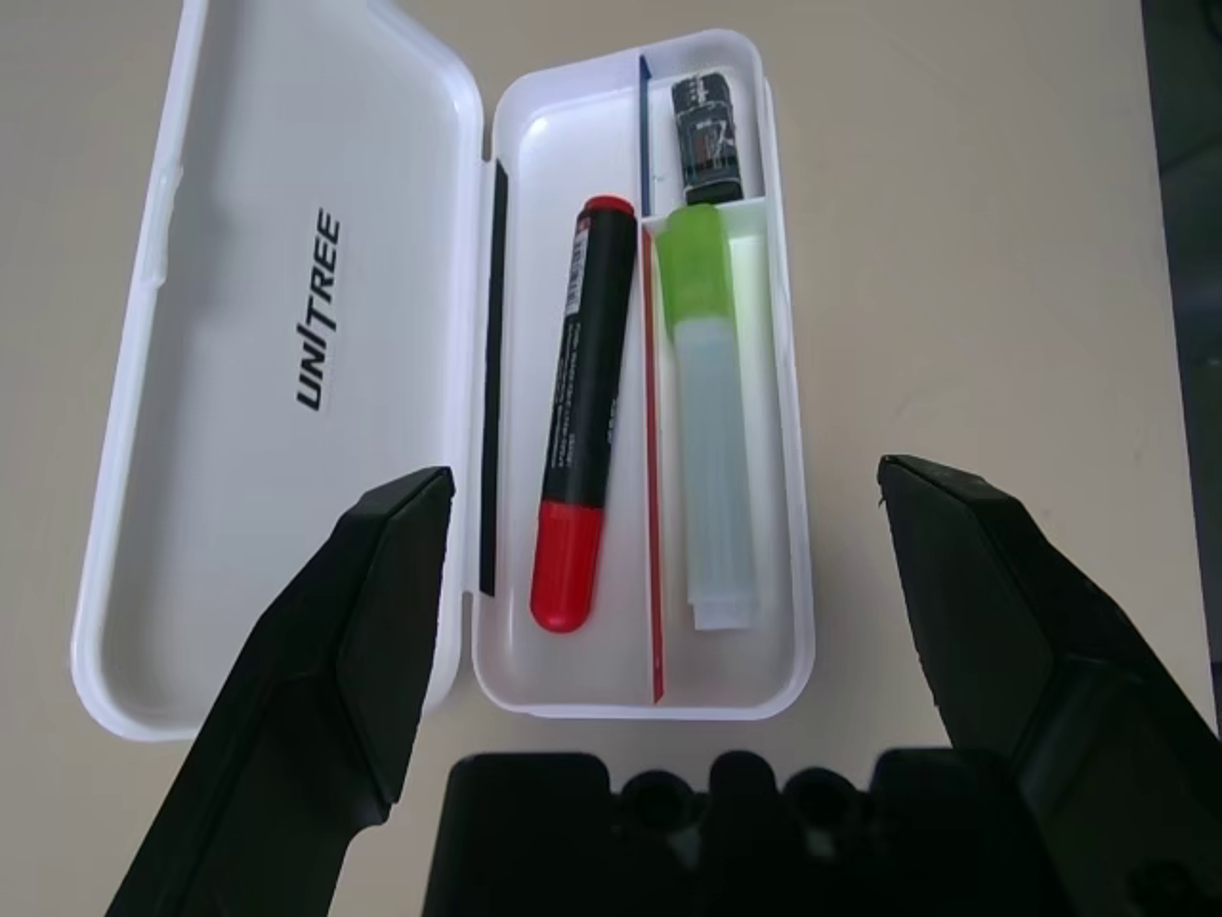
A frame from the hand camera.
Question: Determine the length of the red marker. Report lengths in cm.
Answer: approximately 13 centimeters

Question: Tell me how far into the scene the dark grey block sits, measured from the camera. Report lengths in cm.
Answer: approximately 23 centimeters

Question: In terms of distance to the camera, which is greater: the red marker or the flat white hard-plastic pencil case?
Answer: the red marker

